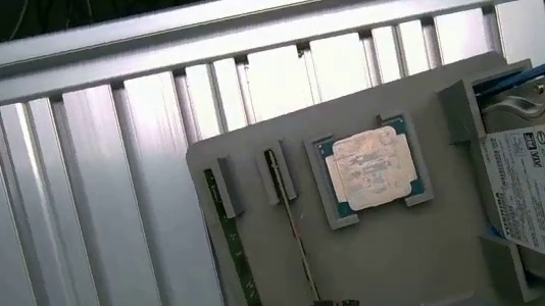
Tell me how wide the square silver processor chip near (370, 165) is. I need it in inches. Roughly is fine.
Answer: 2 in
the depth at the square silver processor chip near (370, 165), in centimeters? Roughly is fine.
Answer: 24 cm
